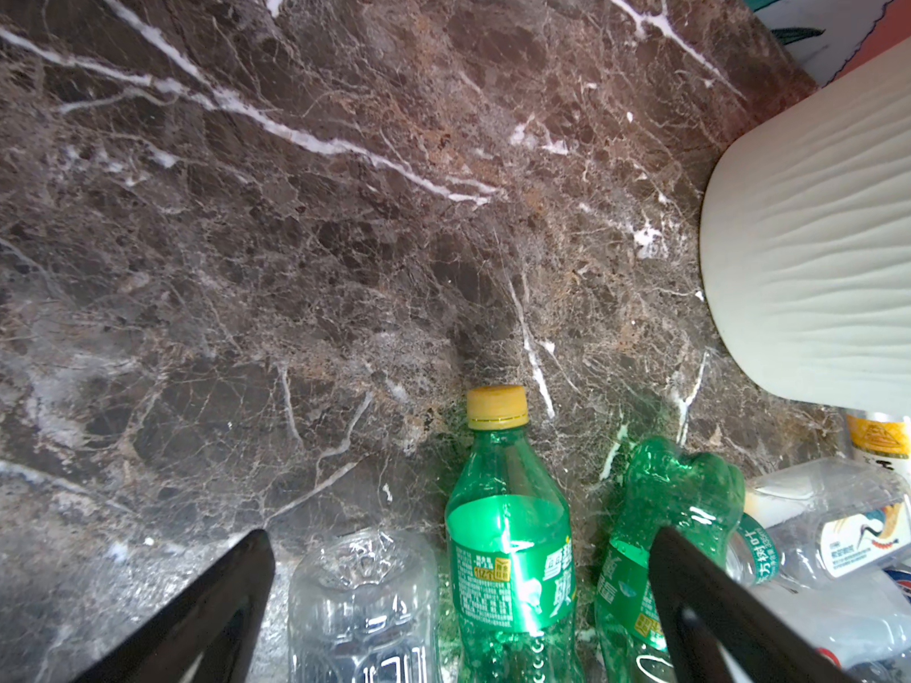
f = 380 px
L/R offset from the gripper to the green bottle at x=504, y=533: right by 0.9 in
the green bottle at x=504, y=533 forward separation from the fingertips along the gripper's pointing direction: 2.0 in
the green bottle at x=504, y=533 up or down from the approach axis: down
